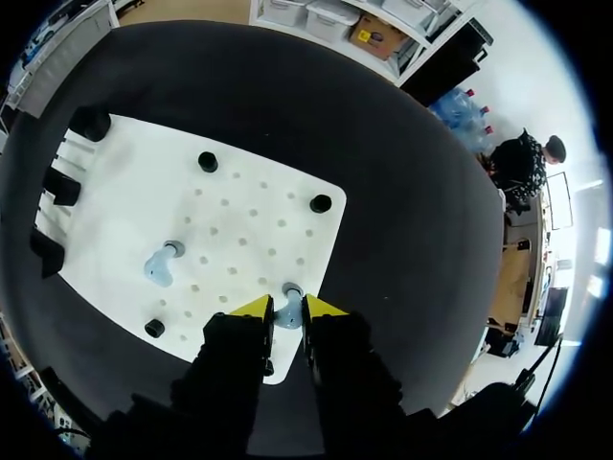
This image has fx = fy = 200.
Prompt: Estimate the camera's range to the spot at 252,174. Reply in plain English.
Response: Somewhere near 13 centimeters.

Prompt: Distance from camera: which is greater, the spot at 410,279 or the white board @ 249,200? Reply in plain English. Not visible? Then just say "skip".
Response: It's the spot at 410,279.

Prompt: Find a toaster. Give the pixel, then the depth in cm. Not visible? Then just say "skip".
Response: skip

